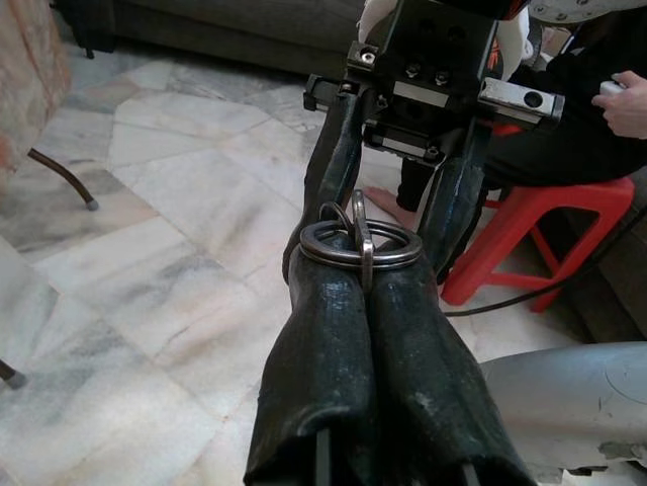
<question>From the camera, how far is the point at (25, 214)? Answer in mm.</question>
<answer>1040 millimeters</answer>
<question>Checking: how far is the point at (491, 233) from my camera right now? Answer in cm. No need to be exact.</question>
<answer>100 centimeters</answer>
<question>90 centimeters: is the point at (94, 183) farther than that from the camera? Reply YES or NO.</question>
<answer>YES</answer>
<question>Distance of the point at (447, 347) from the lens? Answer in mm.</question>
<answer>61 millimeters</answer>
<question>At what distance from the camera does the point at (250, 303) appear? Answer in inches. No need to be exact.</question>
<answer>40 inches</answer>
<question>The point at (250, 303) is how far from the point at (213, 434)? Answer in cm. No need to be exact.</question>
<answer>32 centimeters</answer>
